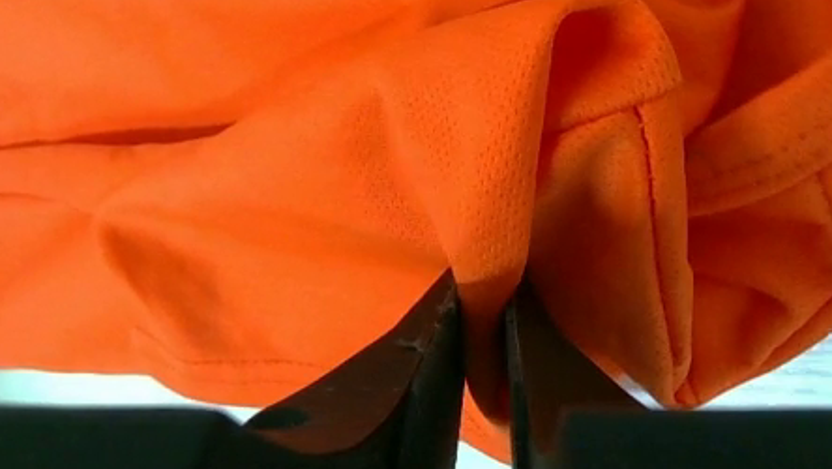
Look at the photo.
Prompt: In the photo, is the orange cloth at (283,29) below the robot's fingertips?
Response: No

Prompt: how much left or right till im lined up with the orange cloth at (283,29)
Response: Left by 5 cm

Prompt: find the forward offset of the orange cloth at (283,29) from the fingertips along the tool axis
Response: About 7 cm

